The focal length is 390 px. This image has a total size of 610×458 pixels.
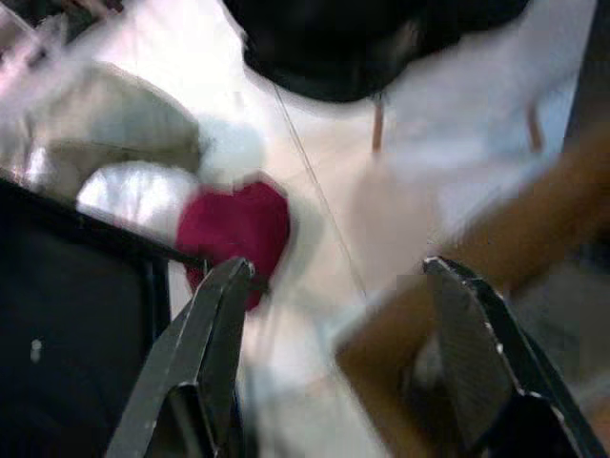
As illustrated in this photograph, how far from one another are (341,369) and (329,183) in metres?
0.676

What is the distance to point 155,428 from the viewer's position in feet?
0.198

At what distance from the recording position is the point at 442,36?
18.01 inches

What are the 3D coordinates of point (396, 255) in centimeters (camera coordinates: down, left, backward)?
(6.1, -19.0, -85.2)

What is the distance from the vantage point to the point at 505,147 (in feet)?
2.810

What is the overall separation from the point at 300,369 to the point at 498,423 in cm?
79.2

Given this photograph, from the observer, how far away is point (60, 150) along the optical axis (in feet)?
3.069

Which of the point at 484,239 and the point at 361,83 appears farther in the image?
the point at 361,83

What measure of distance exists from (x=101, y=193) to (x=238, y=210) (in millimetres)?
328

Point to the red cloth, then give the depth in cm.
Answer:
(235, 227), 87.8 cm

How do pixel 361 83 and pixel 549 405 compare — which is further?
pixel 361 83

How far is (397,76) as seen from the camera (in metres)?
0.474

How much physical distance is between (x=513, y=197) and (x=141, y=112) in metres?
0.973

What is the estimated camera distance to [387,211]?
35.53 inches

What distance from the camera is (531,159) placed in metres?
0.815

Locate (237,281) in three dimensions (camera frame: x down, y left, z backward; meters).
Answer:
(0.013, 0.018, -0.097)

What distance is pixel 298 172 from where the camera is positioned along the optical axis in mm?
1059

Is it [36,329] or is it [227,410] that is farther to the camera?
[36,329]
